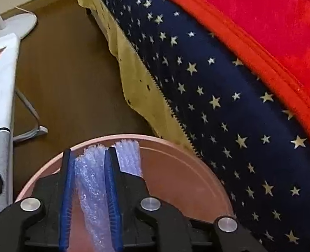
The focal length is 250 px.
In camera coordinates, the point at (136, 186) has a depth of 3.8 inches.
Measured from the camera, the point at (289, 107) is 5.8 inches away.
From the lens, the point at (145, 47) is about 12.7 inches away.
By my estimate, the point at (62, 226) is 2.8 inches from the camera.
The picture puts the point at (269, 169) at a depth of 6.2 inches.
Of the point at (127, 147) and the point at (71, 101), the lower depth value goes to the point at (127, 147).
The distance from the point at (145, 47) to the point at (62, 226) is 11.3 inches.
